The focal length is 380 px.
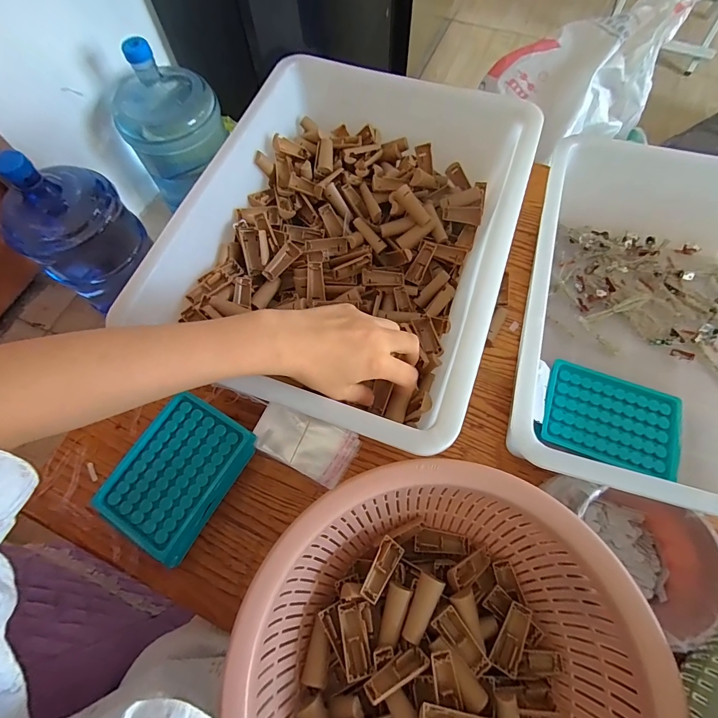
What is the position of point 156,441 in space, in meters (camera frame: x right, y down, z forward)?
(-0.203, 0.083, 0.379)

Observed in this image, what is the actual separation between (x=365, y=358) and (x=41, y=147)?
100.4 centimetres

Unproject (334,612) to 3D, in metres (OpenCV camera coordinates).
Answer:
(-0.020, 0.209, 0.310)

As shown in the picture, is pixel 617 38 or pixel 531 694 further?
pixel 617 38

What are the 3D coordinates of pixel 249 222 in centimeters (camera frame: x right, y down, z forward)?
(-12.6, -15.6, 43.3)

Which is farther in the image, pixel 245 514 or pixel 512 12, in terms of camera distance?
pixel 512 12

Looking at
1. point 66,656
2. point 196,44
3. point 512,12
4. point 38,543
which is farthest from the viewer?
point 512,12

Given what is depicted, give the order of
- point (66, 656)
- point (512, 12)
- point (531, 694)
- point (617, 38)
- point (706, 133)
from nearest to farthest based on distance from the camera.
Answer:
point (531, 694), point (66, 656), point (617, 38), point (706, 133), point (512, 12)

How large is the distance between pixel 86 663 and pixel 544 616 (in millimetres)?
409

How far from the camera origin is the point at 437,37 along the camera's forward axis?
1396mm

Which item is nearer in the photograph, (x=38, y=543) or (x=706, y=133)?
(x=38, y=543)

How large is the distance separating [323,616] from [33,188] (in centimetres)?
91.5

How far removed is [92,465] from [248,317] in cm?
29.1

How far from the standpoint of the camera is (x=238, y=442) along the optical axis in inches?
14.73

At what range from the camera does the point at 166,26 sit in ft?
3.229

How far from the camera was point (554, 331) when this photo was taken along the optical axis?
1.454ft

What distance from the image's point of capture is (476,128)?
0.459m

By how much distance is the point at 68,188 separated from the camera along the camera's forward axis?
772mm

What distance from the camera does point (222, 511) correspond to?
389 mm

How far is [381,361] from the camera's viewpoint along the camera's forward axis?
29.7 cm

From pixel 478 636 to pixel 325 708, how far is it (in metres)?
0.130

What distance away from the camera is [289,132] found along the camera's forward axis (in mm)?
491

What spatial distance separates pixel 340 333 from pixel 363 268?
0.576 ft
